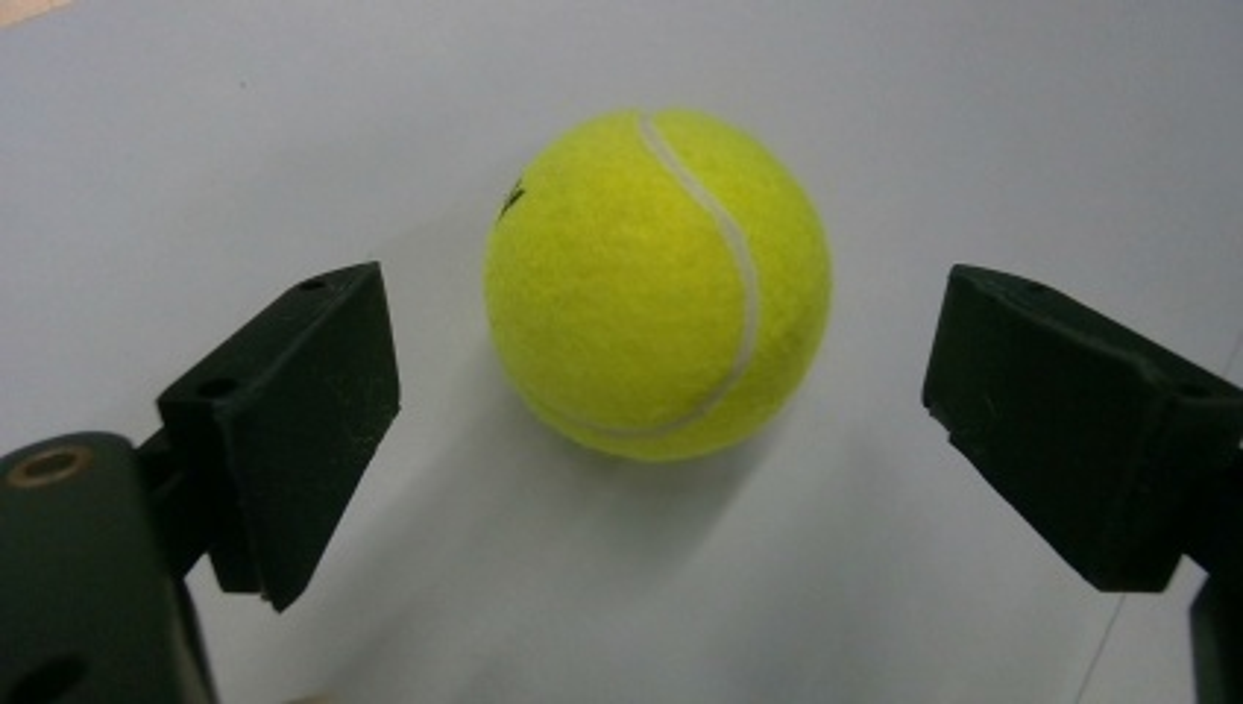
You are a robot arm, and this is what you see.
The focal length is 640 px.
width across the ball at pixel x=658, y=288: 6 centimetres
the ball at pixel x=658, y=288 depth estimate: 9 centimetres
